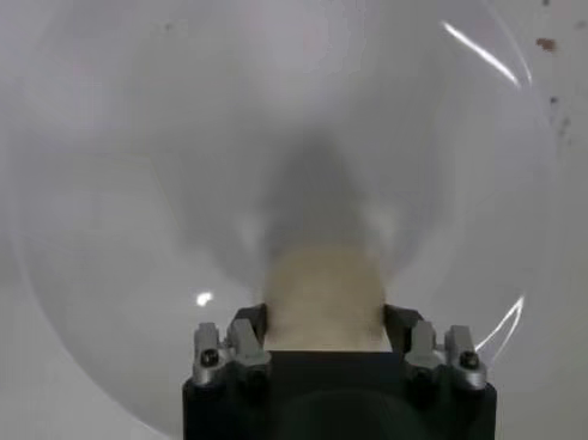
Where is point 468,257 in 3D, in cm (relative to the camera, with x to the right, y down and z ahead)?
(11.3, 2.4, 24.8)

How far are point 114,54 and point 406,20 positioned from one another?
0.17m

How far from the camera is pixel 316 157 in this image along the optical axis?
0.24 m

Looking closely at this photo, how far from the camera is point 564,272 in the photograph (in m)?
0.27

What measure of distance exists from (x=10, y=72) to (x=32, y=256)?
0.11 meters

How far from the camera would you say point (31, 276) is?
0.730 ft

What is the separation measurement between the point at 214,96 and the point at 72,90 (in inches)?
2.99

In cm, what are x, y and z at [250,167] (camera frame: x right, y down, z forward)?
(-2.6, -3.2, 24.1)

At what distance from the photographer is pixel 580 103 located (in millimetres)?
265

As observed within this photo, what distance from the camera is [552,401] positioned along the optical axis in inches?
10.71

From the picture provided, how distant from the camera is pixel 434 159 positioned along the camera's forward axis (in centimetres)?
24.9

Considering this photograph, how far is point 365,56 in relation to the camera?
0.789 ft

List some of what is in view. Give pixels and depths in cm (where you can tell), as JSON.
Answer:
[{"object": "baozi", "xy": [325, 293]}, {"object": "plate", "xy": [159, 179], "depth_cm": 23.4}]

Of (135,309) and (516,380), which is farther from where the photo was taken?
(516,380)

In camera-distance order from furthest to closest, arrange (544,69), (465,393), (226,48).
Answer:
(544,69)
(226,48)
(465,393)

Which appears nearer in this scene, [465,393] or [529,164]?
[465,393]

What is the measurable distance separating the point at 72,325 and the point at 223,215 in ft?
0.36

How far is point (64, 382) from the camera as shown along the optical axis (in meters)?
0.24
